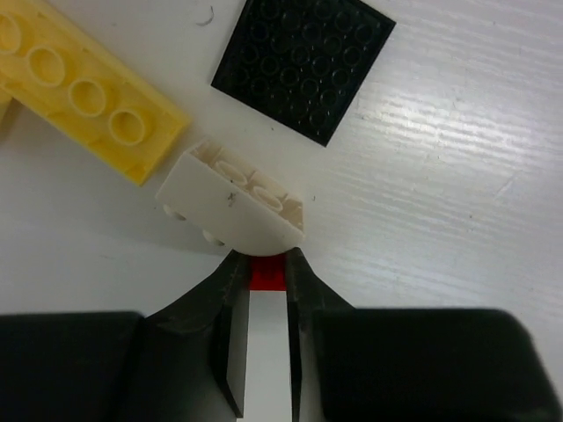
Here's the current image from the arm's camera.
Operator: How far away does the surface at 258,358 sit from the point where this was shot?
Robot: 17cm
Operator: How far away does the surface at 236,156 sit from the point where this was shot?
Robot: 14cm
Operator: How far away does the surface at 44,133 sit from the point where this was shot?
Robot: 14cm
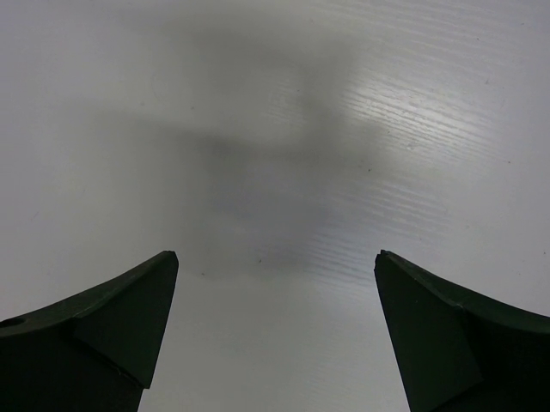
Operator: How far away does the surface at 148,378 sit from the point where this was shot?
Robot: 12cm
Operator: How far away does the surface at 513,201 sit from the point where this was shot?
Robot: 19cm
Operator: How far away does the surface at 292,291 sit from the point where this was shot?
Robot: 22cm
